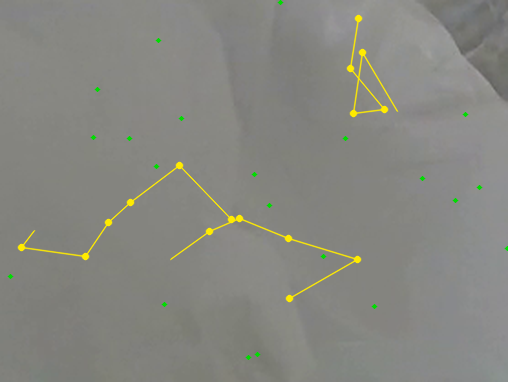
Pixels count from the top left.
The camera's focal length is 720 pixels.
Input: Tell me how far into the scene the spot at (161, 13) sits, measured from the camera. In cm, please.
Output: 24.5
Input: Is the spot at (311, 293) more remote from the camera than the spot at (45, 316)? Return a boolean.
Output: True
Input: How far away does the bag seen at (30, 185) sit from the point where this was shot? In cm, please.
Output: 20.7
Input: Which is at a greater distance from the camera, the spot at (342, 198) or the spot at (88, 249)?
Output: spot at (342, 198)
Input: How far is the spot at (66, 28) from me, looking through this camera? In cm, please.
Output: 22.8
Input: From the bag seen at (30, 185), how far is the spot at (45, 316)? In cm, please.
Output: 3.8
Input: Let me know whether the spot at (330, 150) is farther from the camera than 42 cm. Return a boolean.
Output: False
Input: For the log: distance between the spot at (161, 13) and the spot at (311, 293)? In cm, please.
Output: 10.8
